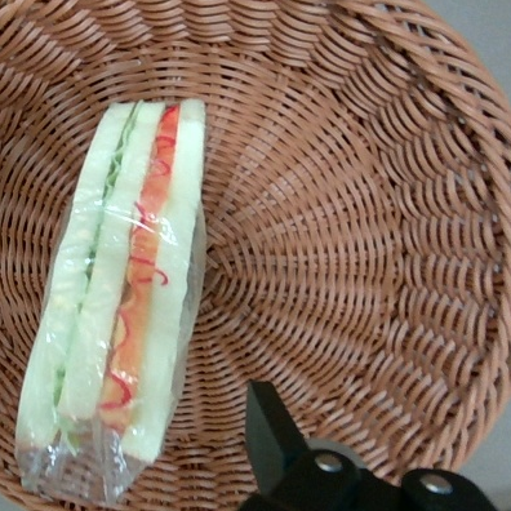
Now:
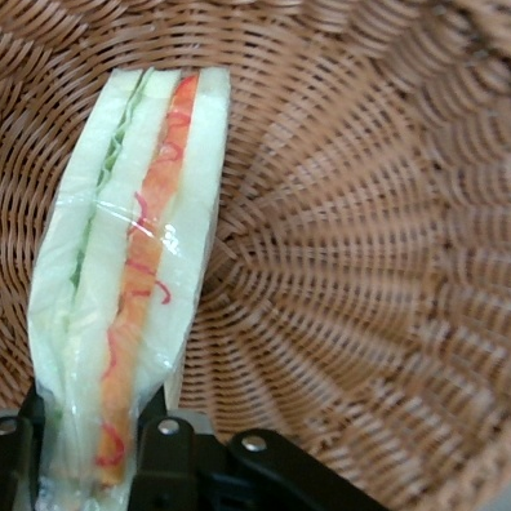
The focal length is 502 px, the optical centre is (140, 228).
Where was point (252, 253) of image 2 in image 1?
[231, 262]
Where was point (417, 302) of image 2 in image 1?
[380, 304]
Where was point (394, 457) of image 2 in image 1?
[364, 446]
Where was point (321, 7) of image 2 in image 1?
[287, 45]
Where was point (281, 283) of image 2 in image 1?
[259, 289]
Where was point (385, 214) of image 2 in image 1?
[348, 226]
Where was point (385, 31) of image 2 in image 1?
[342, 66]
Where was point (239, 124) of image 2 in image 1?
[217, 147]
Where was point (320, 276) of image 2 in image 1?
[294, 282]
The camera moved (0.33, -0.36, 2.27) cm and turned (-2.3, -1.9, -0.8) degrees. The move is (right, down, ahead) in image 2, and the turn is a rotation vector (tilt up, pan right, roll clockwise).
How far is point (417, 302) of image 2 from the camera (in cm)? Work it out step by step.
Same point in image 1: (380, 304)
Lens distortion: small
With the camera's turn undone = (380, 304) rotated by (2.3, 1.9, 0.8) degrees = (398, 288)
Disparity in x = 398 − 417 = -19 px
Pixels from centre = 398 − 140 = 258 px
Depth = (focal length × move right − pixels from centre × move ahead) ÷ disparity = (502 × 0.33 − 258 × 2.27) ÷ (-19) = (165.66 − 585.66) ÷ (-19) = -420 ÷ (-19) = 22.1 cm
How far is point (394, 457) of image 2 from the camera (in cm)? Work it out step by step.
Same point in image 1: (364, 446)
Lens distortion: small
With the camera's turn undone = (364, 446) rotated by (2.3, 1.9, 0.8) degrees = (377, 429)
Disparity in y = 429 − 457 = -28 px
Pixels from centre = 429 − 228 = 201 px
Depth = (focal length × move down − pixels from centre × move ahead) ÷ disparity = (502 × (-0.36) − 201 × 2.27) ÷ (-28) = (-180.72 − 456.27) ÷ (-28) = -636.99 ÷ (-28) = 22.7 cm
